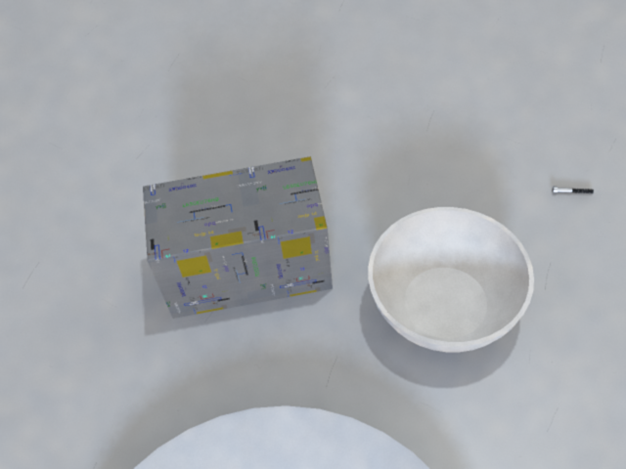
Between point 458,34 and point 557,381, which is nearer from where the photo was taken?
point 557,381

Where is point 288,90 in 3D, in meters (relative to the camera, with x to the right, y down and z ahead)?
(-0.022, -0.129, 0.692)

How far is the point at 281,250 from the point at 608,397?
0.237 m

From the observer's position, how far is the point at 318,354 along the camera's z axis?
543mm

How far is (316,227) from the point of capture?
0.507 meters

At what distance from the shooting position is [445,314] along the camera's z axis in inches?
21.63

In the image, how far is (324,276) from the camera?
55.5 centimetres

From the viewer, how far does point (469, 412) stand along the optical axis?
51.1 centimetres

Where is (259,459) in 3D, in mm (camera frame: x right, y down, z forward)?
(-34, 143, 491)

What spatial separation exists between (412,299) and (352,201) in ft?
0.335

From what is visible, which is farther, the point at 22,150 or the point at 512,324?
the point at 22,150

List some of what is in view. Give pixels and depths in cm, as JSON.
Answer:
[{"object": "bowl", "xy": [450, 278], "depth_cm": 56.6}]

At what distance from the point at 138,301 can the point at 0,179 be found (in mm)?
182

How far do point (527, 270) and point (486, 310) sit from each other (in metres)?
0.046

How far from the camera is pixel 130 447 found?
1.682 ft

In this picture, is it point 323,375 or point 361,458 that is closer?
point 361,458

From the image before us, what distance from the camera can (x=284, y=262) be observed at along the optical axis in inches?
20.91

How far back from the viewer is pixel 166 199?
52.9 cm
